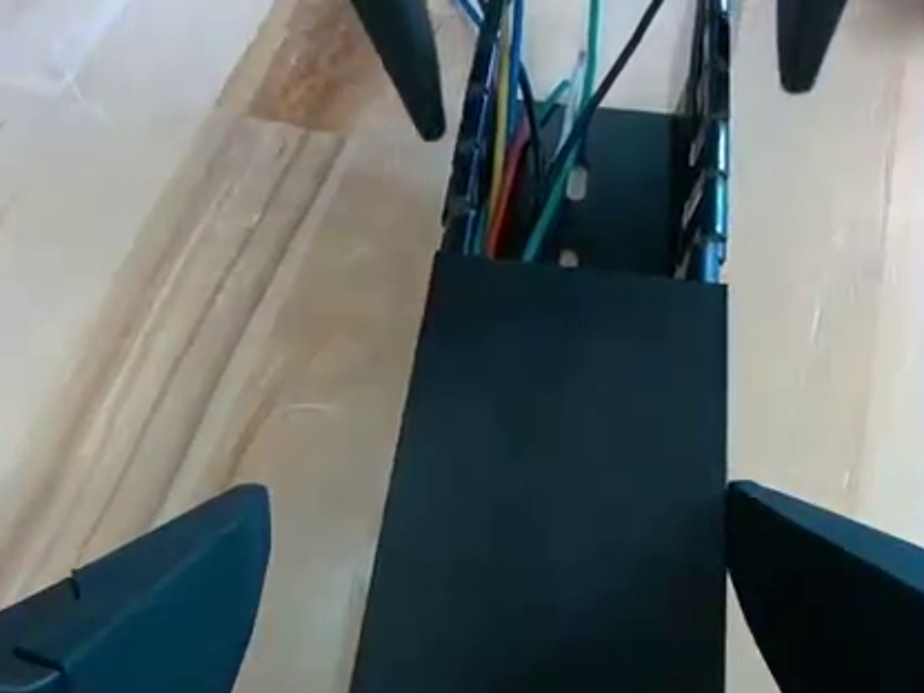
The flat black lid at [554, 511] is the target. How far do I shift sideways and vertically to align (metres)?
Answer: Right: 0.003 metres / up: 0.007 metres.
